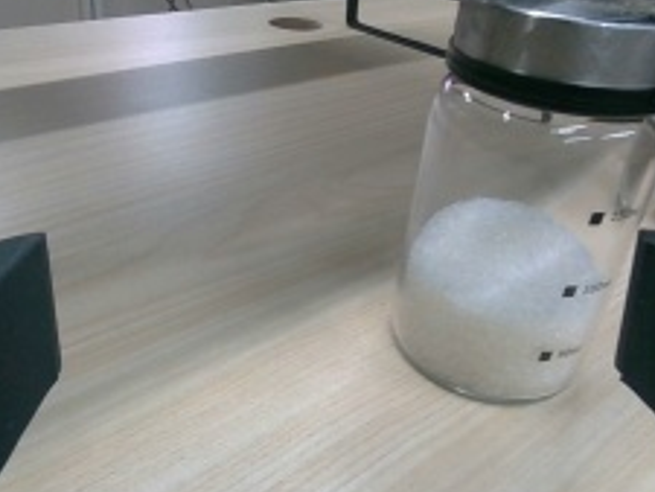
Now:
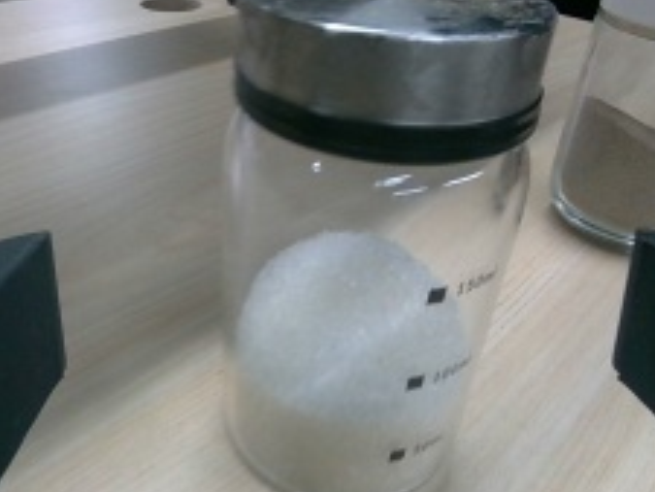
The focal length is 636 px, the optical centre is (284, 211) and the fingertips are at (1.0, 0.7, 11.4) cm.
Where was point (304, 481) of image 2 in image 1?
[465, 375]
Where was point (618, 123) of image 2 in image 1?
out of view
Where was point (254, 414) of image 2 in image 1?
[425, 317]
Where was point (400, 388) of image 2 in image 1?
[548, 294]
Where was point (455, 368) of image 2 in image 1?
[599, 286]
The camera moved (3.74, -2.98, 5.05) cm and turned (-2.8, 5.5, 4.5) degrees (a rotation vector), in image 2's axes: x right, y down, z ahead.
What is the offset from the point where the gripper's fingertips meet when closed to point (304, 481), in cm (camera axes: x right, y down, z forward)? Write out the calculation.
Match in image 1: (465, 375)
Lens distortion: small
Corrected for the turn = (465, 375) rotated by (2.8, -5.5, -4.5) degrees = (410, 327)
Parallax in y = 327 - 481 = -154 px
Pixels from centre = 327 - 211 = 116 px
Depth = (focal length * move down - pixels from centre * move ahead) / parallax = (636 * (-2.98) - 116 * 5.05) / (-154) = (-1895.28 - 585.8) / (-154) = -2481.08 / (-154) = 16.1 cm
Right of the camera = (x - centre x) * depth / focal length = (304 - 284) * 16.1 / 636 = 0.5 cm
Down from the camera = (y - centre y) * depth / focal length = (481 - 211) * 16.1 / 636 = 6.8 cm
From the fingertips = (right, down, depth) - fingertips = (0.5, 6.8, 16.1) - (1.0, 0.7, 11.4) = (-0.5, 6.1, 4.7) cm
Between the fingers? no
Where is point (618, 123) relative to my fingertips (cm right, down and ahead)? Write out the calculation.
Match in image 1: out of view, so can't triangulate
Depth by eye ~ 25.5 cm
Right of the camera = (x - centre x) * depth / focal length = (618 - 284) * 25.5 / 636 = 13.4 cm
Down from the camera = (y - centre y) * depth / focal length = (123 - 211) * 25.5 / 636 = -3.5 cm
From the fingertips = (right, down, depth) - fingertips = (13.4, -3.5, 25.5) - (1.0, 0.7, 11.4) = (12.4, -4.2, 14.1) cm
Between the fingers? no
